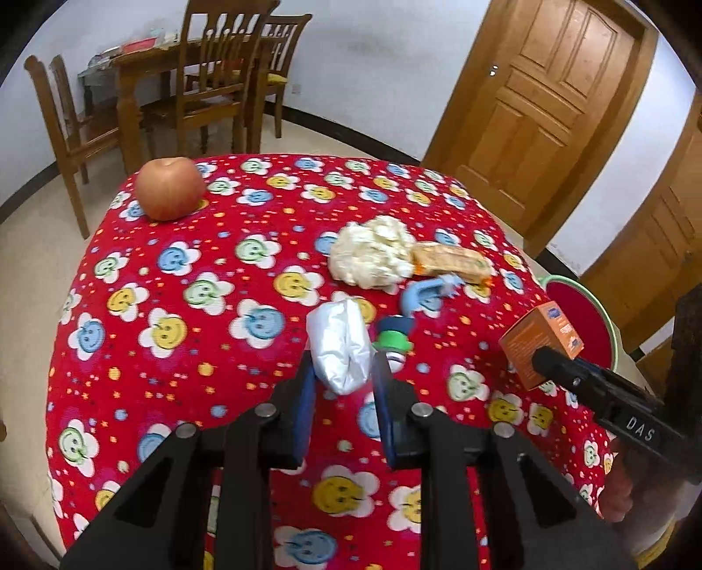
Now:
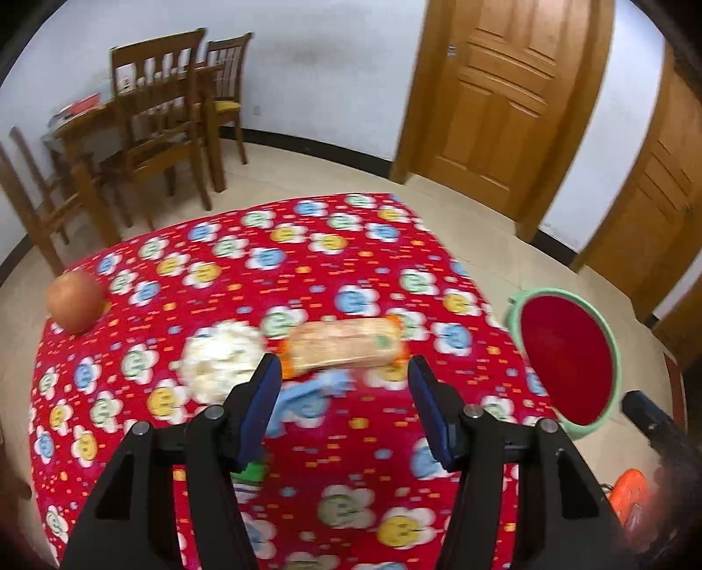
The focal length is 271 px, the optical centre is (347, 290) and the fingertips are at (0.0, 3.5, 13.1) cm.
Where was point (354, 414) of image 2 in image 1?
[461, 313]
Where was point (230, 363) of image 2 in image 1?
[390, 247]
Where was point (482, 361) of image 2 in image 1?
[532, 301]
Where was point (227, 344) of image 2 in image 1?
[391, 230]
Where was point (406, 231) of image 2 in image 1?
[470, 206]
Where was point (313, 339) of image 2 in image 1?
[433, 251]
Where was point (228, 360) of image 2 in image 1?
[389, 244]
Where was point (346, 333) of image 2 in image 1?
[456, 252]
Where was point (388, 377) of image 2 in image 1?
[477, 293]
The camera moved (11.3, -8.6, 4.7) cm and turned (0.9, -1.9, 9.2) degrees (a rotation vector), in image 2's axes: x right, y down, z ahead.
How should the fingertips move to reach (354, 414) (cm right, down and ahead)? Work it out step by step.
Match in image 1: (461, 313)
Lens distortion: too large to triangulate
Estimated depth: about 18.8 cm
Right of the camera: about 0.5 cm
Down from the camera: about 9.3 cm
From the fingertips = (right, down, depth) - fingertips = (0.5, 9.3, 18.8) - (0.0, 3.5, 13.1) = (0.5, 5.8, 5.7) cm
Would the fingertips close on that exact spot? no
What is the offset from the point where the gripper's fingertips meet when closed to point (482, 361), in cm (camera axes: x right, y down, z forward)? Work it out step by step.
Match in image 1: (532, 301)
Lens distortion: too large to triangulate
Estimated depth: about 22.5 cm
Right of the camera: about 12.7 cm
Down from the camera: about 6.6 cm
From the fingertips = (right, down, depth) - fingertips = (12.7, 6.6, 22.5) - (0.0, 3.5, 13.1) = (12.7, 3.1, 9.4) cm
Would the fingertips close on that exact spot? no
